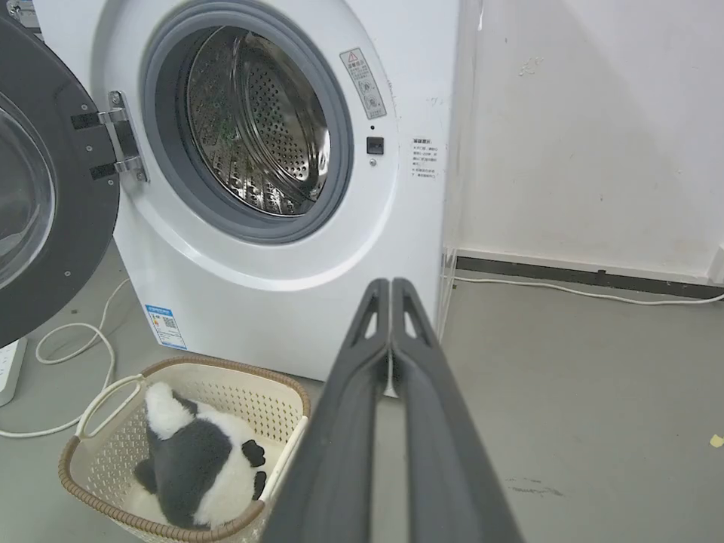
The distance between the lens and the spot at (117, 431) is 56.6cm.
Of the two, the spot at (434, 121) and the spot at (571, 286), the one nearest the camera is the spot at (434, 121).
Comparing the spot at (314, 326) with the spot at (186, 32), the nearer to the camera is the spot at (186, 32).
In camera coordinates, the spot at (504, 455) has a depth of 61.3cm.
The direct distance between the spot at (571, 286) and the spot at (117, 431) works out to 106.9cm.
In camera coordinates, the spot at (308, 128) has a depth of 86.4cm.
